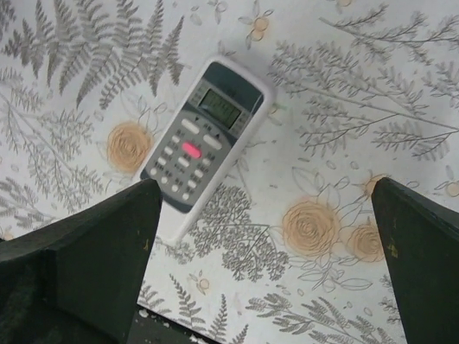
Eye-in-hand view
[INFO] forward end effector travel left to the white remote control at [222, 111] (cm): 9.5
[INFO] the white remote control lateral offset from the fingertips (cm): left 3.0
